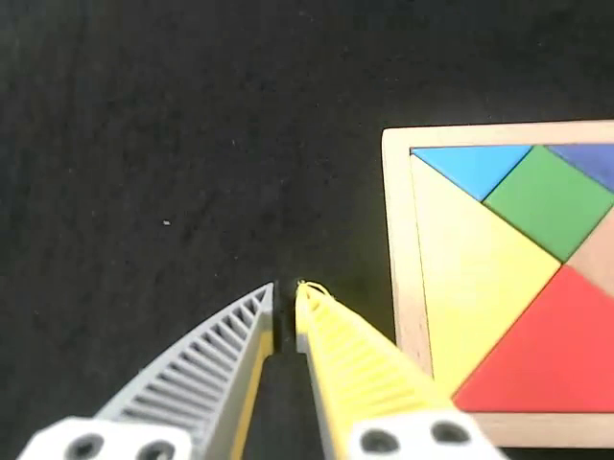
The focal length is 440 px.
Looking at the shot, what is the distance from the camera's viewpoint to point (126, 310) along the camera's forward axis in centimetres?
16.6

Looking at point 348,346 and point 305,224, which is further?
point 305,224

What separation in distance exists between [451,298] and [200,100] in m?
0.138

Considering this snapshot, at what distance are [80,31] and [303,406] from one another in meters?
0.209

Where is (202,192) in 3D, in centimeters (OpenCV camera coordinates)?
(-3.9, -1.3, 18.3)

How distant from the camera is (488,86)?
7.55 inches

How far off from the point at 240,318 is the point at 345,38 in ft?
0.494

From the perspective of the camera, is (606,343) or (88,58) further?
(88,58)

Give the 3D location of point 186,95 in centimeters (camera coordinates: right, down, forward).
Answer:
(-5.1, -6.0, 20.3)

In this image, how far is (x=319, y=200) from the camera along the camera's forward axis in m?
0.177

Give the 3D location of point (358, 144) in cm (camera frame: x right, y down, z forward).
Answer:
(2.6, -3.4, 18.6)

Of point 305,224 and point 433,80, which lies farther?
point 433,80

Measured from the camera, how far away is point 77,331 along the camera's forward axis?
16.5cm

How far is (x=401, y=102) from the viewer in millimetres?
192

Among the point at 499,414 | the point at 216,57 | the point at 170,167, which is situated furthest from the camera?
the point at 216,57

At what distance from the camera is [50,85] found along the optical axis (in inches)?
8.29

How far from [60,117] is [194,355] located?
0.158 m

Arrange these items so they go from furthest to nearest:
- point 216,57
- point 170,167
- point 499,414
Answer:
point 216,57 > point 170,167 > point 499,414

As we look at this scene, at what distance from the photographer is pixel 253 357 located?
10.6 cm

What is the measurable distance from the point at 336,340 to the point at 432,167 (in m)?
0.096

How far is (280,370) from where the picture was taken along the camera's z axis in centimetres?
15.4

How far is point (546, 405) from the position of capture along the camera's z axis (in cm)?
13.9

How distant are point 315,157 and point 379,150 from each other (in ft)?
0.089
